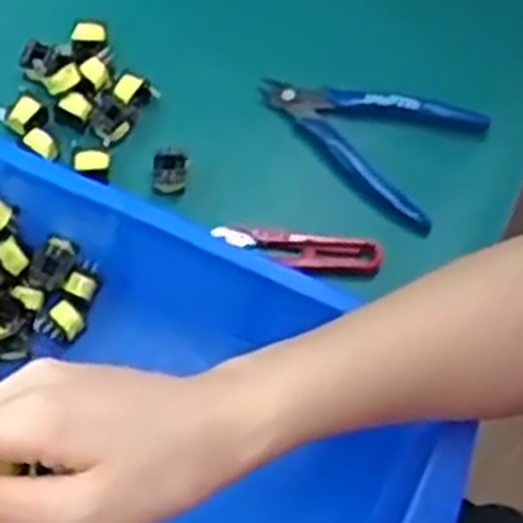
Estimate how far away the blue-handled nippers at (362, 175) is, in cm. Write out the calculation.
Edge pixels: (261, 88), (490, 123)
Physical span ≈ 13.2 cm
Span in the image = sqrt((490 - 261)^2 + (123 - 88)^2) = 232 px
Focal length ≈ 1060 px
Distance = focal length * physical span / span in the image = 1060 * 13.2 / 232 = 60.3 cm
